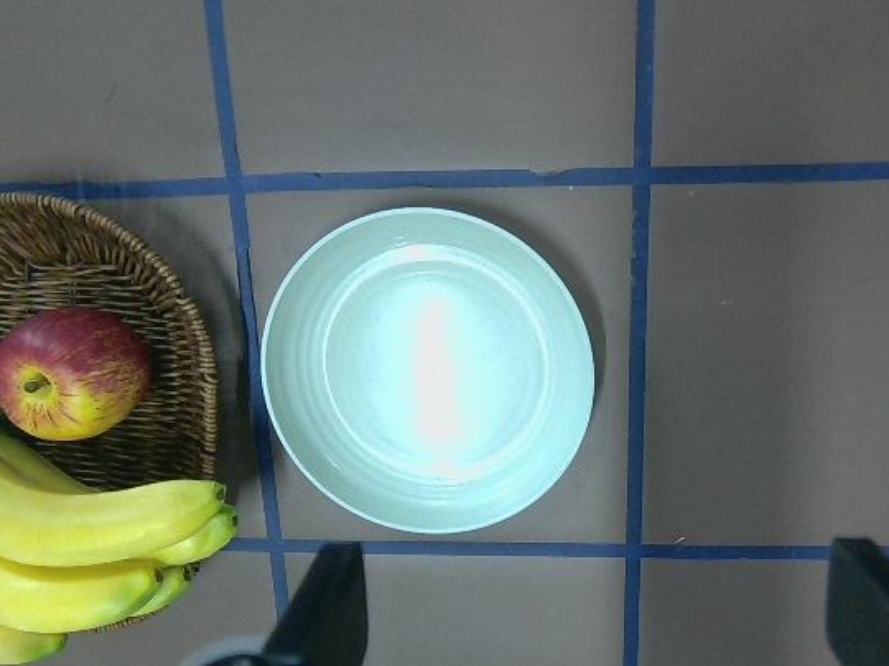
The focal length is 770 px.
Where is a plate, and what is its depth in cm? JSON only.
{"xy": [425, 354], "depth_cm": 46.6}
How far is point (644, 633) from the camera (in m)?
0.516
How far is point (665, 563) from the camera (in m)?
0.501
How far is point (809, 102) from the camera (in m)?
0.422
